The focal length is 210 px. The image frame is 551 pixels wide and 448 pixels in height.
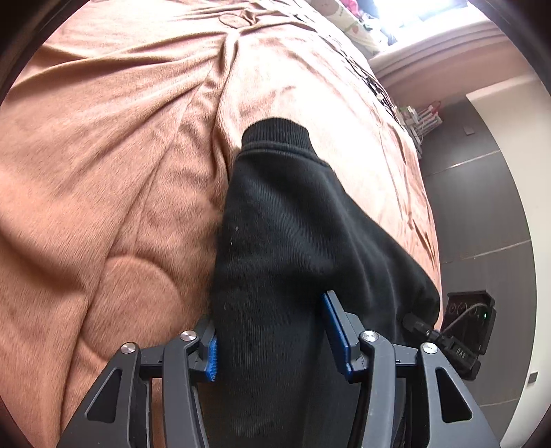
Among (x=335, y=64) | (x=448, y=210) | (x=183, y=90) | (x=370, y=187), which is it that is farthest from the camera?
(x=448, y=210)

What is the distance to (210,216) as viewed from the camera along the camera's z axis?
0.337 feet

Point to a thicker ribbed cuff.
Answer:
(276, 133)

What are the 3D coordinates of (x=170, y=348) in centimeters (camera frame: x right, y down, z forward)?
(-4.1, 4.2, 6.6)

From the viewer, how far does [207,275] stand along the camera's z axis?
3.85 inches

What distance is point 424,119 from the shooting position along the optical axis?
1.18m

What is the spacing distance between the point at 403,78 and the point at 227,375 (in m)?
1.77

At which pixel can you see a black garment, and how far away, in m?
(293, 241), 0.102 m

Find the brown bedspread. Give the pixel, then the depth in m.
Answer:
[103,155], 0.069 m

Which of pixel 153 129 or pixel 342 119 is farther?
pixel 342 119

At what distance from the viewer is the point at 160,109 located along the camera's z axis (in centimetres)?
9.3

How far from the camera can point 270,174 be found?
0.11 meters

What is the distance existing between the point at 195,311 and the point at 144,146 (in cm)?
8.5

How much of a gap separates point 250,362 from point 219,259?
0.05 m

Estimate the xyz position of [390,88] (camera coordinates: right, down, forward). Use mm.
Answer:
(826, -1107, 1096)

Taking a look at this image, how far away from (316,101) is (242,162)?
0.652ft

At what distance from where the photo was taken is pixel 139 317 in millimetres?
70

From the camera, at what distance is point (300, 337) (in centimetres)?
9.6

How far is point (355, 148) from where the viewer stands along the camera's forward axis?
0.27 metres

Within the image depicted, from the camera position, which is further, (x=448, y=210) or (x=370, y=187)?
(x=448, y=210)
